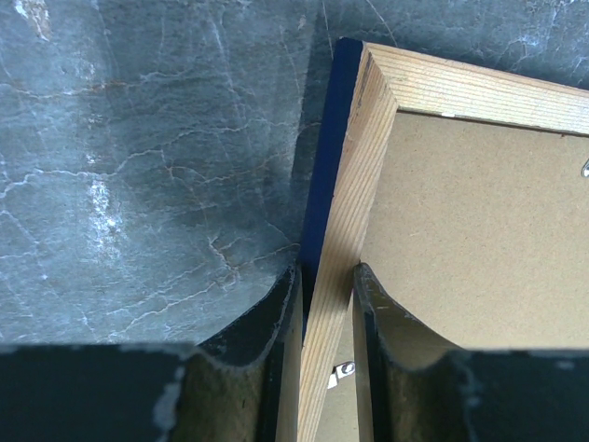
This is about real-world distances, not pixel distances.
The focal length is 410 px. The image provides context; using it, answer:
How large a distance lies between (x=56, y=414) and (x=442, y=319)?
17.5cm

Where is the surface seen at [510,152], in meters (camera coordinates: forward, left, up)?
(0.148, -0.084, 0.027)

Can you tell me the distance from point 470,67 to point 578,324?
18.8 cm

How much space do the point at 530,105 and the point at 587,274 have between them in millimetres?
125

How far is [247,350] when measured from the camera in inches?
2.99

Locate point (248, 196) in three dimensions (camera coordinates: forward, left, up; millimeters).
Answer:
(136, 15, 8)

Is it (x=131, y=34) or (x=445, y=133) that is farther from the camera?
(x=445, y=133)

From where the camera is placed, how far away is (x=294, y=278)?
4.90 inches

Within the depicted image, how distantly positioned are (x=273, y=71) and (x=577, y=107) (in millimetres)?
110

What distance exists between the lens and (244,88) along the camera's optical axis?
12.0cm

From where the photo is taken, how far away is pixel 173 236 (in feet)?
0.442

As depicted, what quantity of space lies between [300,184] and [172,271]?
0.052 metres

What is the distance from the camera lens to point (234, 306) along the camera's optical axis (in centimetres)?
15.5

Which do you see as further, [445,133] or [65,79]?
[445,133]

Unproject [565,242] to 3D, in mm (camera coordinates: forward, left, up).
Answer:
(183, -132, -11)

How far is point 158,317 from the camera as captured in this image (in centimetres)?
14.7

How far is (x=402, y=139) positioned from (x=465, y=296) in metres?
0.088

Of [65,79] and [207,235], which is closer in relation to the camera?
[65,79]

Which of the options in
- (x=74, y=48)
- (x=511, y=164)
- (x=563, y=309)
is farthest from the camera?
(x=563, y=309)

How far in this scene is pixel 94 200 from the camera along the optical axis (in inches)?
4.84

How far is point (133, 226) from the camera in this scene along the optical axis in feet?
0.425

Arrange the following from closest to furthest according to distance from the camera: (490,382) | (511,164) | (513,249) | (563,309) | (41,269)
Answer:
(490,382) → (41,269) → (511,164) → (513,249) → (563,309)

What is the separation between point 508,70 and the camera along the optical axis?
0.141m
